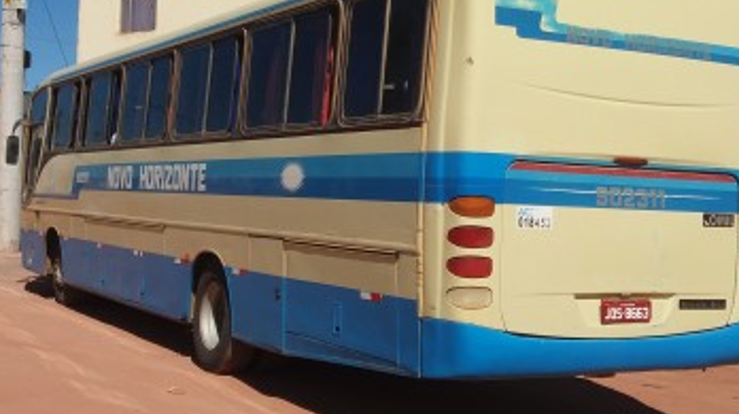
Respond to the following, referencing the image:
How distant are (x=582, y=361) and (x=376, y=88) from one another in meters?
2.20

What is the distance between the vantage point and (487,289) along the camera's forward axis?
19.2 feet

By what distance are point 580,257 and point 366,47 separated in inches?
79.3

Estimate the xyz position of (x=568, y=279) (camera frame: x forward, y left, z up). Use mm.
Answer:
(6081, -1221, -443)

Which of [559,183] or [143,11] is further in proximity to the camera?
[143,11]

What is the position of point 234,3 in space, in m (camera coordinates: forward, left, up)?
(25.28, 3.39, 5.15)

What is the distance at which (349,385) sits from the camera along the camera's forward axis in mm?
8714

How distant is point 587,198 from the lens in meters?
6.14

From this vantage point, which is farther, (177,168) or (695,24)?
(177,168)

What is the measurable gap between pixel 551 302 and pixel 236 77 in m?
3.76

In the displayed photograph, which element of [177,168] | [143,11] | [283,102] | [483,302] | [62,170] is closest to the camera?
[483,302]

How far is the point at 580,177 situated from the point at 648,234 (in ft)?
2.20

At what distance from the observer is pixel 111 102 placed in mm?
11586

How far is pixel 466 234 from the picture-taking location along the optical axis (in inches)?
228

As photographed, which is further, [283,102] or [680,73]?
[283,102]

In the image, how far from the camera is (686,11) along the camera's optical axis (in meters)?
6.53

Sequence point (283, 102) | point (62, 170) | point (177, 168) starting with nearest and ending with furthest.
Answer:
point (283, 102) < point (177, 168) < point (62, 170)

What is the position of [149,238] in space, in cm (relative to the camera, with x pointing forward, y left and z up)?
(1042, 225, -32)

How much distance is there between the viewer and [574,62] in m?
6.09

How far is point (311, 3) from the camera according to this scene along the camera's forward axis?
7.44m

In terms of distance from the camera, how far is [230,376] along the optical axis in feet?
29.0

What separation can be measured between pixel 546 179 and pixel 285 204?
2344mm

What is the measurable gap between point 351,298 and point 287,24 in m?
2.34
